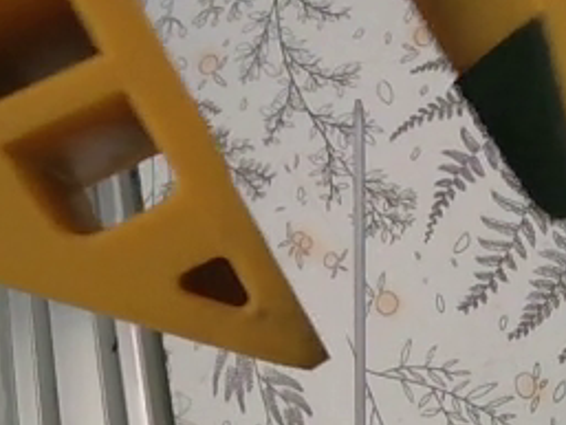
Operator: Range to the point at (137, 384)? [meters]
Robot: Maybe 0.330 m.
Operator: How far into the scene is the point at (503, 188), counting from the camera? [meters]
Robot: That's 0.299 m.
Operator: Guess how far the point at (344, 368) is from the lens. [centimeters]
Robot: Its depth is about 29.9 cm.
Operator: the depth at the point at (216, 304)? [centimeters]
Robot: Maybe 7.8 cm.
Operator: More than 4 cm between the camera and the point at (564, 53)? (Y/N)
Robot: Y
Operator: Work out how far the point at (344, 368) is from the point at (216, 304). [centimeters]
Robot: About 22.7 cm.
